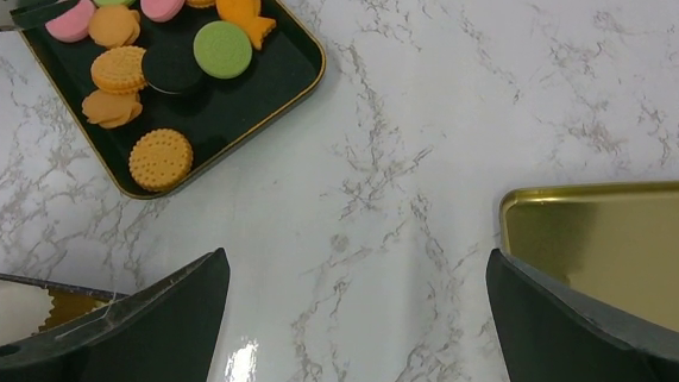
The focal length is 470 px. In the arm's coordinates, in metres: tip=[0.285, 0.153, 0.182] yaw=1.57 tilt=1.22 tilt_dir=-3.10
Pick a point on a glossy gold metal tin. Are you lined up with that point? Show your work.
Glossy gold metal tin: pixel (654, 250)
Spot straight below the gripper: (382, 320)
Offset right in the image ≈ 0.181 m
Offset up in the image ≈ 0.042 m
Image right, in the arm's axes = (cos(yaw), sin(yaw)) = (cos(1.57), sin(1.57)) = (0.001, 1.000)
Image up, in the arm's axes = (-sin(yaw), cos(yaw)) = (-1.000, 0.001)
Move = offset right * image right + offset up * image up = 0.181 * (0.001, 1.000) + 0.042 * (-1.000, 0.001) = (-0.042, 0.181) m
Goal = tip + move = (0.285, 0.153) + (-0.042, 0.181) = (0.243, 0.334) m
Length of the move = sqrt((-0.042)^2 + 0.181^2) = 0.186 m
Lined up (within 0.02 m)? 0.186 >= 0.02, so no
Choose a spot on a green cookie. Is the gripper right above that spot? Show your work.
Green cookie: pixel (221, 42)
Spot straight below the gripper: (382, 320)
Offset right in the image ≈ -0.119 m
Offset up in the image ≈ 0.209 m
Image right, in the arm's axes = (cos(yaw), sin(yaw)) = (cos(1.57), sin(1.57)) = (0.001, 1.000)
Image up, in the arm's axes = (-sin(yaw), cos(yaw)) = (-1.000, 0.001)
Move = offset right * image right + offset up * image up = -0.119 * (0.001, 1.000) + 0.209 * (-1.000, 0.001) = (-0.209, -0.119) m
Goal = tip + move = (0.285, 0.153) + (-0.209, -0.119) = (0.076, 0.034) m
Length of the move = sqrt((-0.209)^2 + (-0.119)^2) = 0.241 m
Lined up (within 0.02 m)? 0.241 >= 0.02, so no
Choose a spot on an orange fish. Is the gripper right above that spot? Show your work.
Orange fish: pixel (239, 6)
Spot straight below the gripper: (382, 320)
Offset right in the image ≈ -0.109 m
Offset up in the image ≈ 0.246 m
Image right, in the arm's axes = (cos(yaw), sin(yaw)) = (cos(1.57), sin(1.57)) = (0.001, 1.000)
Image up, in the arm's axes = (-sin(yaw), cos(yaw)) = (-1.000, 0.001)
Move = offset right * image right + offset up * image up = -0.109 * (0.001, 1.000) + 0.246 * (-1.000, 0.001) = (-0.246, -0.109) m
Goal = tip + move = (0.285, 0.153) + (-0.246, -0.109) = (0.039, 0.044) m
Length of the move = sqrt((-0.246)^2 + (-0.109)^2) = 0.269 m
Lined up (within 0.02 m)? 0.269 >= 0.02, so no
